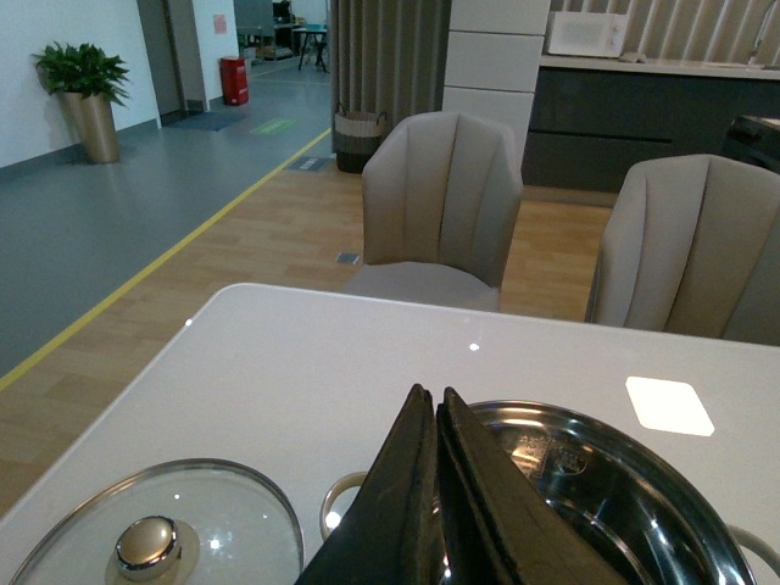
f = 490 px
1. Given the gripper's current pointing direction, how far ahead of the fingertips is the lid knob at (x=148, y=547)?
Approx. 5.6 inches.
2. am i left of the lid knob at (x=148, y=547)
Nope.
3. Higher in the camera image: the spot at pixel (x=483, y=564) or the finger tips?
The finger tips.
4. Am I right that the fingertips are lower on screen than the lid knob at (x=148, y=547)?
Nope.
